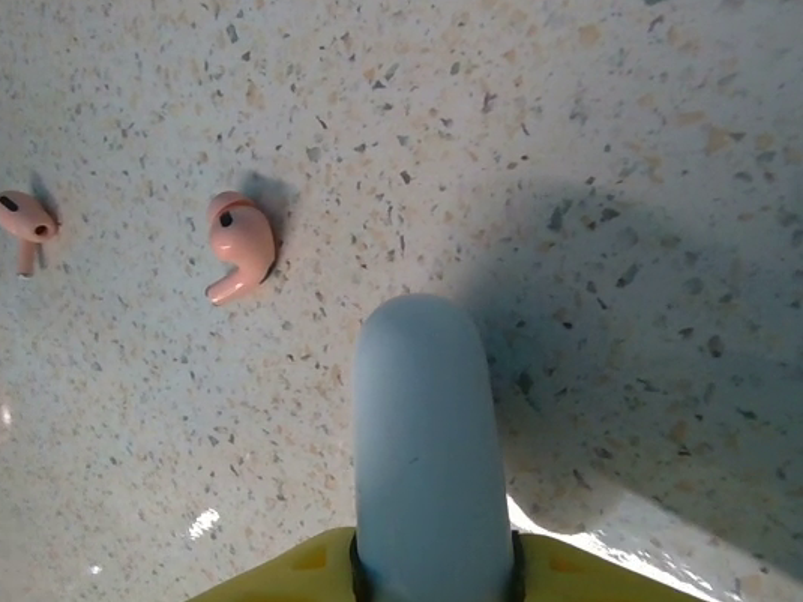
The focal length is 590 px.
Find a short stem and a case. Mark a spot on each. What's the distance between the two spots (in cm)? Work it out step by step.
Short stem: pixel (21, 218), depth ≈ 20.8 cm
Case: pixel (421, 449), depth ≈ 7.9 cm
Gap in the image plane ≈ 15.8 cm
Depth gap = 20.8 - 7.9 = 12.9 cm
Straight-line distance = √(gap in the image plane² + depth gap²) = √(15.8² + 12.9²) = 20.4 cm
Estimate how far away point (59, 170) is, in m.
0.206
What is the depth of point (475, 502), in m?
0.078
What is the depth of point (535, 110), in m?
0.103
